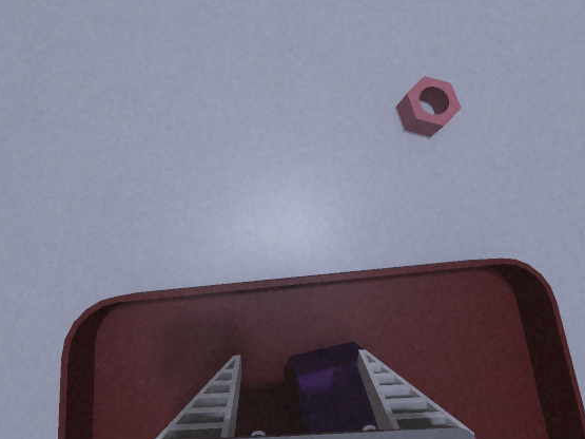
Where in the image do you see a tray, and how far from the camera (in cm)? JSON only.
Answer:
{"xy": [406, 321], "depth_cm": 22.6}

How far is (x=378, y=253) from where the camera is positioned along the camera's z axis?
23.6 cm

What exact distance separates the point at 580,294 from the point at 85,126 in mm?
407

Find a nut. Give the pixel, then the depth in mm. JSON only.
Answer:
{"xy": [435, 99], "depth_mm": 253}

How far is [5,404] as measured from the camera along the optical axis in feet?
0.641

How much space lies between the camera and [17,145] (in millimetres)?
222

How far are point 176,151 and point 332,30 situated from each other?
0.173 m

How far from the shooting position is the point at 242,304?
217 mm

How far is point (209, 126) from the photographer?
0.239 meters

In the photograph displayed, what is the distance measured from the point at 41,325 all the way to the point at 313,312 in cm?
18.7

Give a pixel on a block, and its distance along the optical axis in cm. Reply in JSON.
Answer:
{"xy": [332, 389], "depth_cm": 17.3}

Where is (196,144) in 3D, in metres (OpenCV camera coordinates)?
(-0.076, -0.060, 0.236)

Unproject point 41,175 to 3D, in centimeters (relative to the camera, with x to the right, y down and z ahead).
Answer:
(-18.9, -3.3, 22.0)

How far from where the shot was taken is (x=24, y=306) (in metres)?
0.205

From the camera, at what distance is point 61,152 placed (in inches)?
8.84

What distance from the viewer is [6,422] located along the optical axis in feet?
0.636

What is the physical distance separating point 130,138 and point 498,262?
28.1 centimetres
